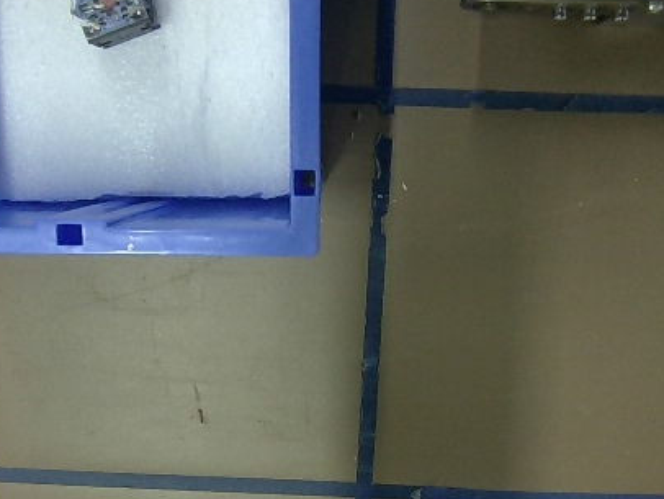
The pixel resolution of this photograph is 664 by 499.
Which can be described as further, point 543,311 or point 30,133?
point 543,311

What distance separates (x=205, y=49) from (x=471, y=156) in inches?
6.24

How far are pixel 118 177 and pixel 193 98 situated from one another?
5.8 cm

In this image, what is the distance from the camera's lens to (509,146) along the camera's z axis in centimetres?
43.9

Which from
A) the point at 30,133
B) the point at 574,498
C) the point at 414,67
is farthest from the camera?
the point at 574,498

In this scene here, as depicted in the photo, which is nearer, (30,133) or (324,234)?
(30,133)

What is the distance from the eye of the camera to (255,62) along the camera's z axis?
15.86 inches

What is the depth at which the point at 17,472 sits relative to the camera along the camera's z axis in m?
0.457

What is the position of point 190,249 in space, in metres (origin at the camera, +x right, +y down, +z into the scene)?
(-0.057, 0.000, 0.303)

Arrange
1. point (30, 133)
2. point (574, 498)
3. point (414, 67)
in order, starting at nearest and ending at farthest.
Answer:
point (30, 133) → point (414, 67) → point (574, 498)

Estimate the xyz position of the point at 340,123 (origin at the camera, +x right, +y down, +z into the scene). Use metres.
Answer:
(0.005, -0.071, 0.436)

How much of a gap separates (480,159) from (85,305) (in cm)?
24.5

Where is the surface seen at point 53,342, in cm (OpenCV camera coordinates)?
(-16.8, 5.6, 44.8)

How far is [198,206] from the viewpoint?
0.384 m

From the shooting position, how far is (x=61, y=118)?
404mm

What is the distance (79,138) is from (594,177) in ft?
0.941

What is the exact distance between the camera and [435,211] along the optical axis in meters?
0.443

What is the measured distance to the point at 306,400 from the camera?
0.454m

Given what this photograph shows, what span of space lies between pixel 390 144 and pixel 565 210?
0.108 meters

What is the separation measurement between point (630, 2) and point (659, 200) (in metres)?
0.129

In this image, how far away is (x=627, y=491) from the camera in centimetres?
46.3

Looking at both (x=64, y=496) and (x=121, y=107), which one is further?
(x=64, y=496)

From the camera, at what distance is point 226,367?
1.480ft
